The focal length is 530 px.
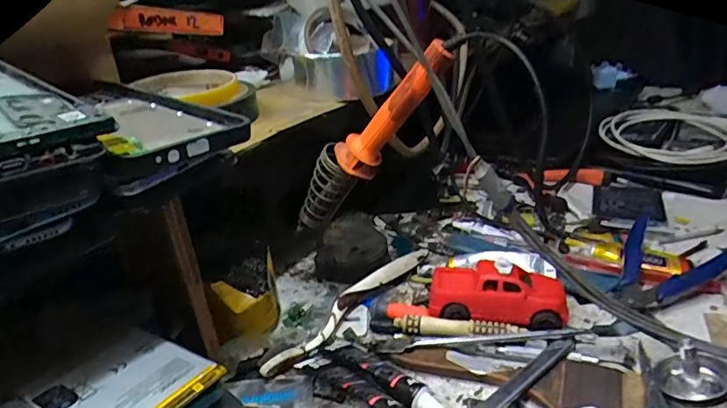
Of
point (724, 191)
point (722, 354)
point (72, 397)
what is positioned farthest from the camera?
point (724, 191)

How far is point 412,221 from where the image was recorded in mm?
538

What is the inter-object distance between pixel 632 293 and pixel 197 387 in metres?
0.30

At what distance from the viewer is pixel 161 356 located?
26.6cm

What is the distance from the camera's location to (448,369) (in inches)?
13.25

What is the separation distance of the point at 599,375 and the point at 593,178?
300mm

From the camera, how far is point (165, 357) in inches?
10.48

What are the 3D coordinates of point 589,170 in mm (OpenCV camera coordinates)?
(243, -36, 567)

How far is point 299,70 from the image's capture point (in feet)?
1.47

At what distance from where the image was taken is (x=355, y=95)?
44.8 cm

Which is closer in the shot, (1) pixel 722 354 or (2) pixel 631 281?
(1) pixel 722 354

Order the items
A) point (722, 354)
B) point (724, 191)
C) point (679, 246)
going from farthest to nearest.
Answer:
1. point (724, 191)
2. point (679, 246)
3. point (722, 354)

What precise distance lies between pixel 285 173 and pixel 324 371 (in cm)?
28.7

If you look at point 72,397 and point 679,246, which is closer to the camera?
point 72,397

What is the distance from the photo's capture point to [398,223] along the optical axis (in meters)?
0.54

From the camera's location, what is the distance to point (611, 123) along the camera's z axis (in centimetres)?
65.1

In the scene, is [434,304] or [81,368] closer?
[81,368]

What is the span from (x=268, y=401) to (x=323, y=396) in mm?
35

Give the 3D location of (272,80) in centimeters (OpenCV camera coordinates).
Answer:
(-8.4, -11.5, 49.1)

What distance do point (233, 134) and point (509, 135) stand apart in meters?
0.37

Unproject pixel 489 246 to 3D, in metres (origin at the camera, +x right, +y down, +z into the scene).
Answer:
(0.104, 0.035, 0.438)

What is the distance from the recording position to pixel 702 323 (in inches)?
14.53

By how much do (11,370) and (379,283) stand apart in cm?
24.7
